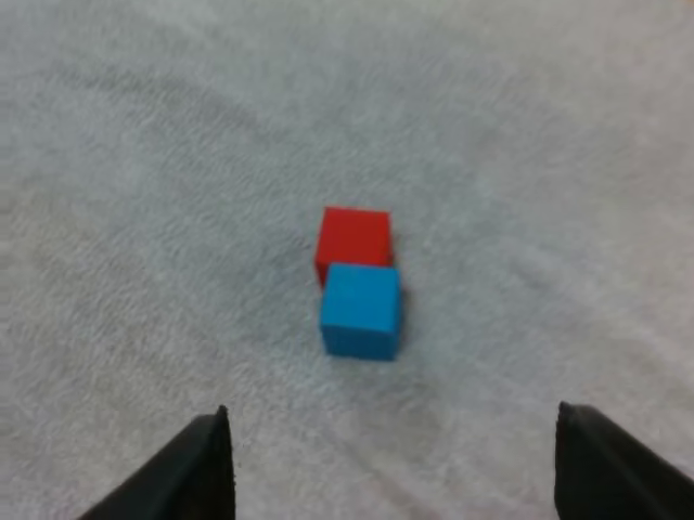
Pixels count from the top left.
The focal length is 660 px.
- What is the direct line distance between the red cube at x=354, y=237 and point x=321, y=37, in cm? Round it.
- 23 cm
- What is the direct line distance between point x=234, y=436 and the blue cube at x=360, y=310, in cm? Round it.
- 10 cm
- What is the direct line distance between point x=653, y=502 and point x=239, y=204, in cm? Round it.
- 38 cm
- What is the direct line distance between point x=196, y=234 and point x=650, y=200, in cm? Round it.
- 29 cm
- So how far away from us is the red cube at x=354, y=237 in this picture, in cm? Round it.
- 35 cm
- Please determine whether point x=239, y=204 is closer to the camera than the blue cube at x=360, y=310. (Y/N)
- N
